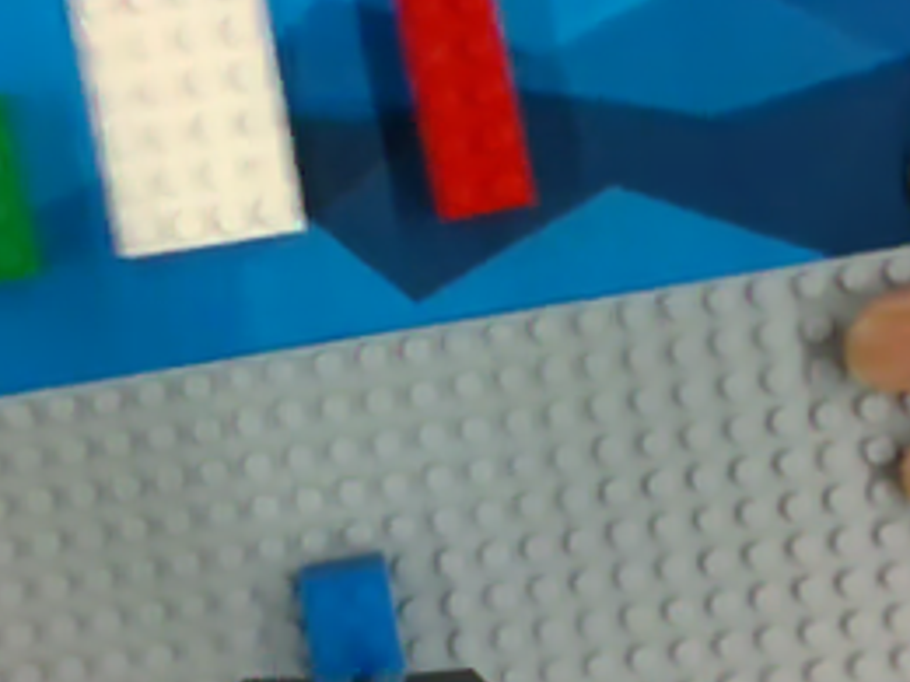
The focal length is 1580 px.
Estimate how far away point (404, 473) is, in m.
0.29
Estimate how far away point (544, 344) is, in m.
0.29
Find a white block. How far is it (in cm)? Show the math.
Position in the image: (169, 22)
Endpoints: (92, 124), (282, 90)
Span in pixels = sqrt((282 - 92)^2 + (124 - 90)^2) = 193 px
Actual span: about 3.4 cm
Depth = focal length * actual span / span in pixels = 1580 * 3.4 / 193 = 27.8 cm
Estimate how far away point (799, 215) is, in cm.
28.5
